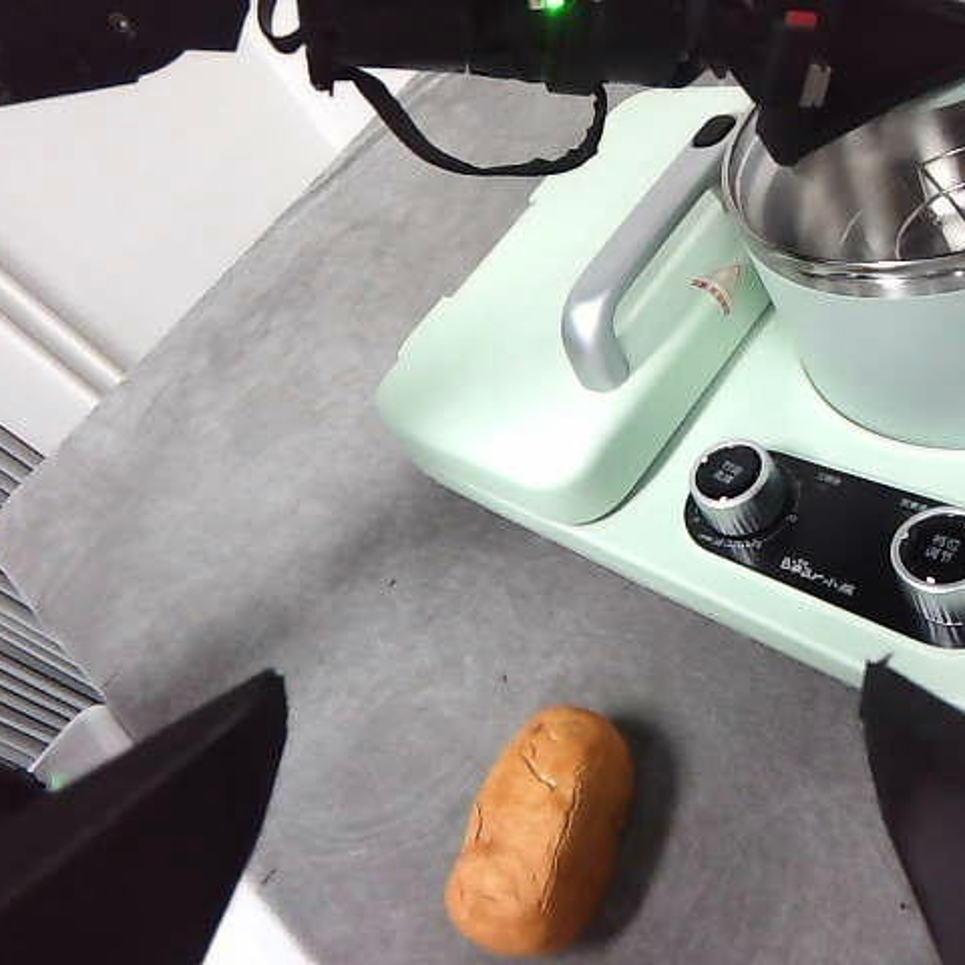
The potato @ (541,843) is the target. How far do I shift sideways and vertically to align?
Left 1.2 cm, down 16.4 cm.
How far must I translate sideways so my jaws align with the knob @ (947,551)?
Right 11.7 cm.
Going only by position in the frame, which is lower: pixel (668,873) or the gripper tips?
Pixel (668,873).
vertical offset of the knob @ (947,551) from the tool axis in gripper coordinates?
Down 5.3 cm.
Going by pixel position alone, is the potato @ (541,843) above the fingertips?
No.
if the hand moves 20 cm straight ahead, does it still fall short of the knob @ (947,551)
No.
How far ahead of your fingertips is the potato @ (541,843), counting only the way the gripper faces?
Approximately 14.9 cm.
